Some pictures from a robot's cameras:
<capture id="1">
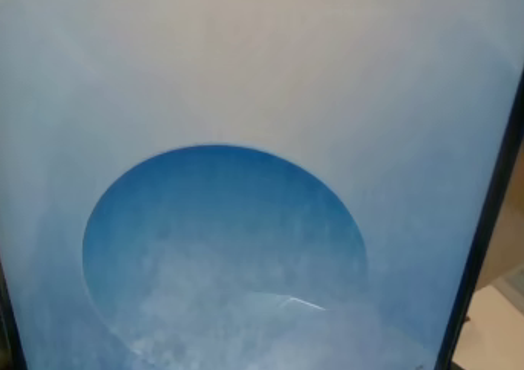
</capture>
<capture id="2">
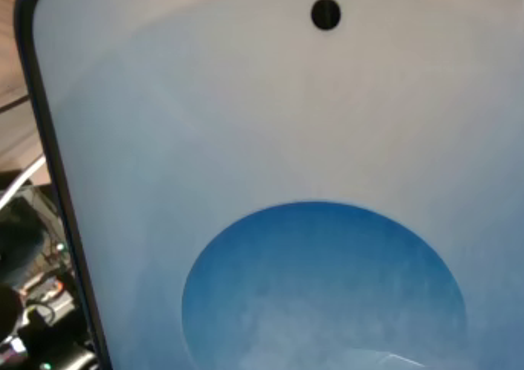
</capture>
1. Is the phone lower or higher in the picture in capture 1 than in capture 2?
Higher.
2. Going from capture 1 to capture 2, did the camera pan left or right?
Left.
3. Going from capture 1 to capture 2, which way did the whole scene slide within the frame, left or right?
Right.
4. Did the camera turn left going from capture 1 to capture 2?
Yes.
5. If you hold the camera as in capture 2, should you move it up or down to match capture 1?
Down.
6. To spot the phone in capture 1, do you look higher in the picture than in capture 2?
Yes.
